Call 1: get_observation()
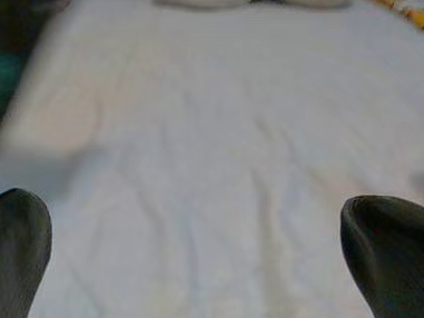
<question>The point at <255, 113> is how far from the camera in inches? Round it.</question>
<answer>approximately 24 inches</answer>
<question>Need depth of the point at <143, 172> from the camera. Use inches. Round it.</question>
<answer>approximately 17 inches</answer>
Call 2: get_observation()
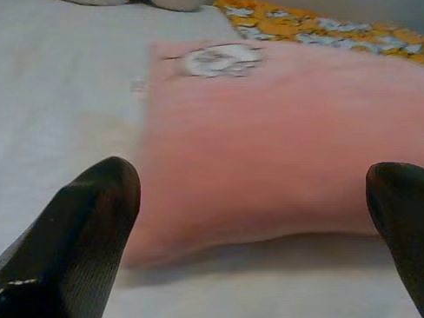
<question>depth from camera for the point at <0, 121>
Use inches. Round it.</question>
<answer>approximately 18 inches</answer>
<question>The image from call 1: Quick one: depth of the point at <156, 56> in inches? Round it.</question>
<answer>approximately 31 inches</answer>
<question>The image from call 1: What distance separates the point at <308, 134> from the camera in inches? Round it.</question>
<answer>approximately 22 inches</answer>
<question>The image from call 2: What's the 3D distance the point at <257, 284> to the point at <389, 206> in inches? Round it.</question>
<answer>approximately 8 inches</answer>
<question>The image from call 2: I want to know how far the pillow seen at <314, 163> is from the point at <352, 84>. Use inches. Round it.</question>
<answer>approximately 4 inches</answer>
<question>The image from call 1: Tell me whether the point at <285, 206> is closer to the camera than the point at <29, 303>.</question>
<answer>no</answer>
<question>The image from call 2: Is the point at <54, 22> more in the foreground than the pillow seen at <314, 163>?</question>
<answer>no</answer>
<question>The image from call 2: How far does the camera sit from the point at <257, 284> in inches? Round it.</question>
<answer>approximately 11 inches</answer>
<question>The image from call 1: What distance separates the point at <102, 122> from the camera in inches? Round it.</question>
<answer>approximately 21 inches</answer>
